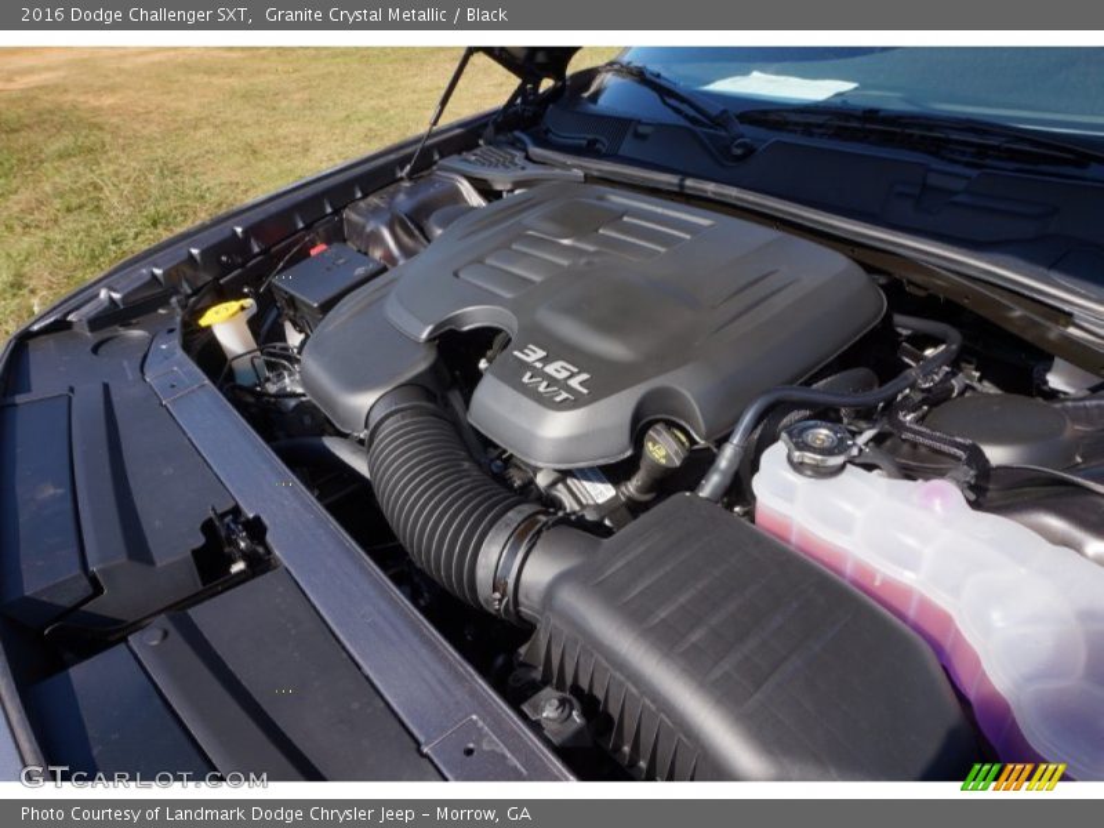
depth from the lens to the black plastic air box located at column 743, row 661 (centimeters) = 68.7
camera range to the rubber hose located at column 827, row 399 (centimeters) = 84.8
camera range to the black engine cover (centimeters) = 93.6
